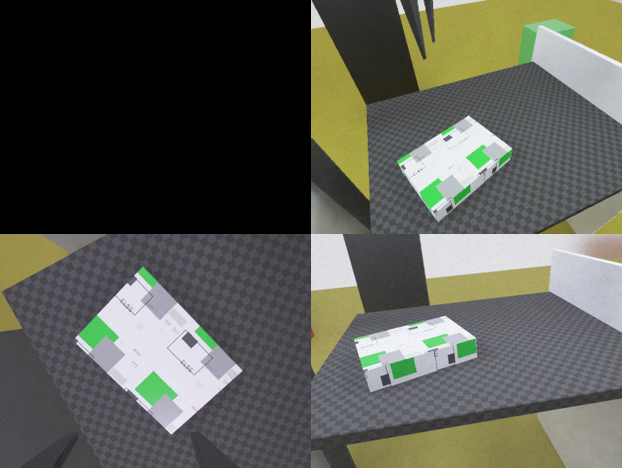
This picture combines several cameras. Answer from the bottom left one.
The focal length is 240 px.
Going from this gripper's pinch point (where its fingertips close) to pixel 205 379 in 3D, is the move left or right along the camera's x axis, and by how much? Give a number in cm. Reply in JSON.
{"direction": "right", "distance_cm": 10.3}

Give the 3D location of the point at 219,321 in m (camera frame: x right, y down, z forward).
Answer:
(0.126, -0.060, 0.469)

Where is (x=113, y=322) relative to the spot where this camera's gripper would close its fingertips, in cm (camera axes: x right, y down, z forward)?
(-6.2, -9.8, 28.9)

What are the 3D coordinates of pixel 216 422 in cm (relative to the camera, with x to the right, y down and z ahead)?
(13.0, 15.3, 50.6)

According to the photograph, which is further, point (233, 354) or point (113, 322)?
point (233, 354)

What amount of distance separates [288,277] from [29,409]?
2.771ft

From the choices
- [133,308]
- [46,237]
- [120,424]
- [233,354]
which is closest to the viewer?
[133,308]

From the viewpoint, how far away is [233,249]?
1.462ft

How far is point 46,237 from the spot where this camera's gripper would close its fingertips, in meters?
0.997

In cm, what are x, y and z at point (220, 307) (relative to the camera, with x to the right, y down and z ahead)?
(12.9, -8.7, 46.4)

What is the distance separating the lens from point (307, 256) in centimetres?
44.5

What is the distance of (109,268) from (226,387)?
0.337 metres

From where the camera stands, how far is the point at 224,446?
515 mm

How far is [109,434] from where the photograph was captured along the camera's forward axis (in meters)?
0.517

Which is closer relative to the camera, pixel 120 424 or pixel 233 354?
pixel 233 354

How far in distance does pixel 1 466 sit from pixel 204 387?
0.576 meters

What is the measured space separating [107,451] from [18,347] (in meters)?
0.607

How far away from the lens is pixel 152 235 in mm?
445

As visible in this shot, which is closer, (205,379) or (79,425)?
(205,379)

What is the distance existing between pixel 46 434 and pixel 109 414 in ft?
1.502

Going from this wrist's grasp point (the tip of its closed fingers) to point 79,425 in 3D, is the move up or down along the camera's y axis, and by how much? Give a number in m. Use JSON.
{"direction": "down", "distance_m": 0.115}

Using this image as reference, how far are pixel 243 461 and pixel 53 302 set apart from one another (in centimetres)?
52.6

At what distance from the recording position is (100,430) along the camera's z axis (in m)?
0.516

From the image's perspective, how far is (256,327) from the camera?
1.541 feet

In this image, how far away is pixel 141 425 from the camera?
51.1 centimetres

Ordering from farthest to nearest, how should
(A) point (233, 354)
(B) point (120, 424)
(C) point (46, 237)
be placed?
(C) point (46, 237) > (B) point (120, 424) > (A) point (233, 354)

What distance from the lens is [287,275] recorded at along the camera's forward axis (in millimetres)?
452
